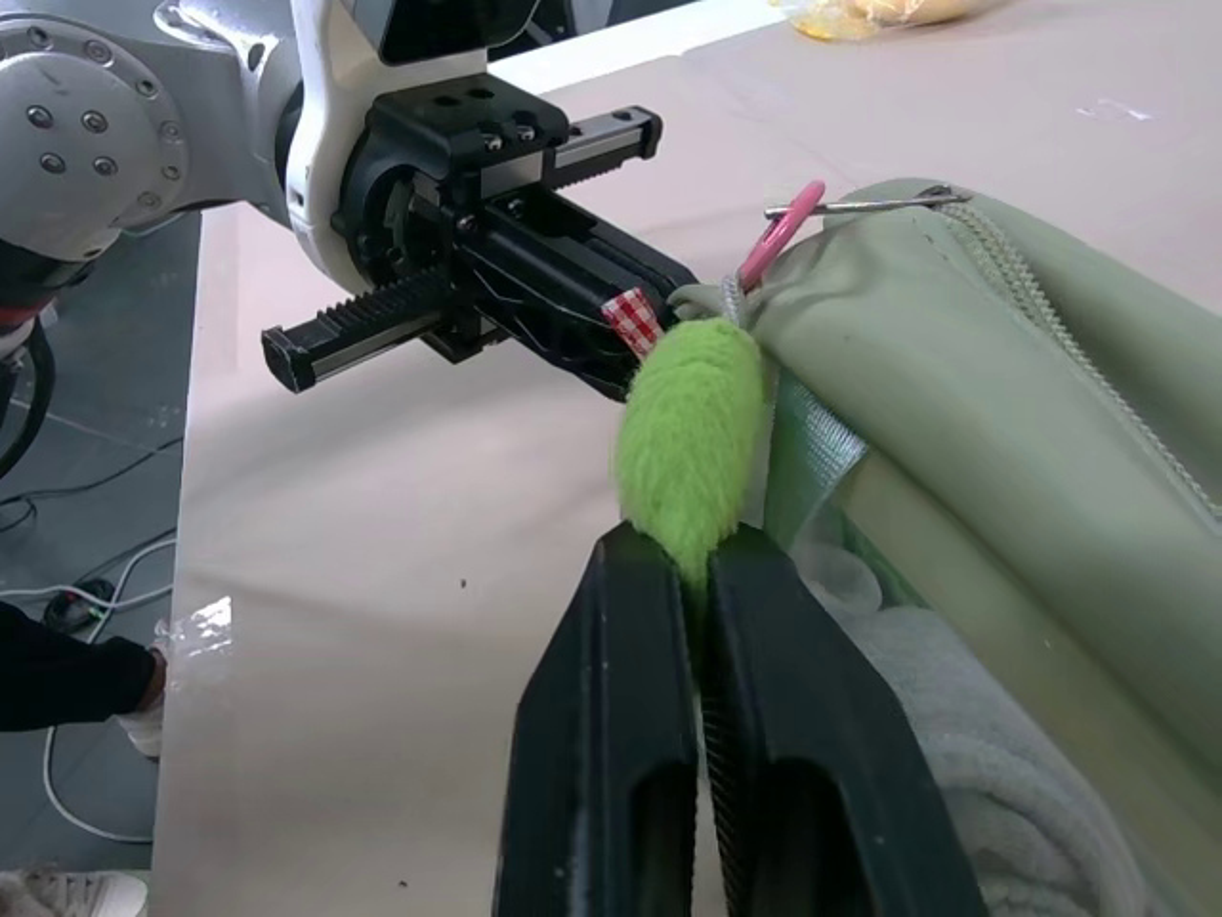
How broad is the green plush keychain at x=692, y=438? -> 0.7 inches
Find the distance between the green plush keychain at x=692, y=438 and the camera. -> 3.5 inches
